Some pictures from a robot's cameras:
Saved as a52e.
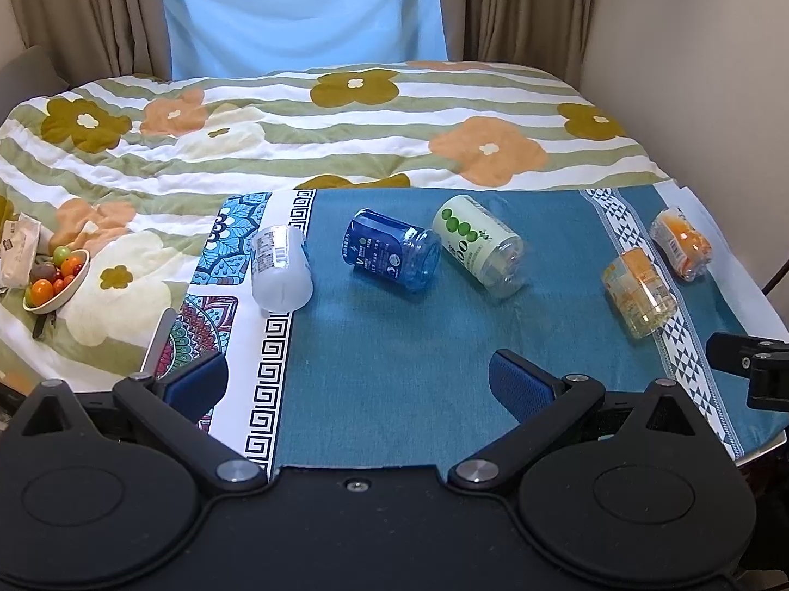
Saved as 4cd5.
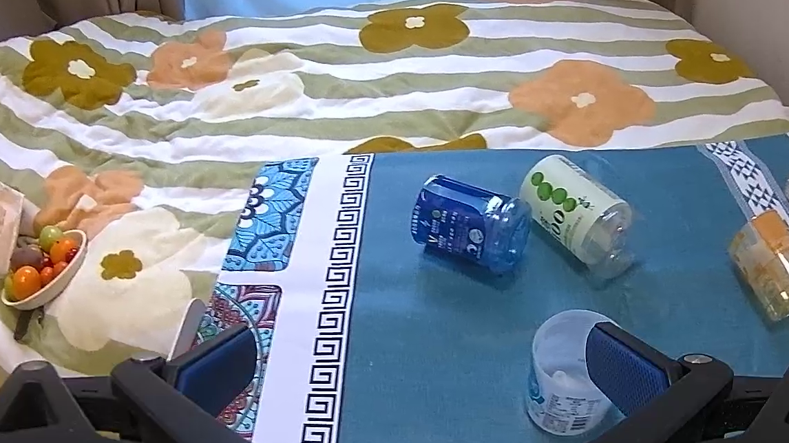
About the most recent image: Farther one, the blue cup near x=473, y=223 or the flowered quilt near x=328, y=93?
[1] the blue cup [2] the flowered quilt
2
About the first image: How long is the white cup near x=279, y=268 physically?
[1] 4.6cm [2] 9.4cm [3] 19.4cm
2
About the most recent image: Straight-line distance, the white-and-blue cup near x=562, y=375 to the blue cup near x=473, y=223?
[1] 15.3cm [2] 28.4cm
1
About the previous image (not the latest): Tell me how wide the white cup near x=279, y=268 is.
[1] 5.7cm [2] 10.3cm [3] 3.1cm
1
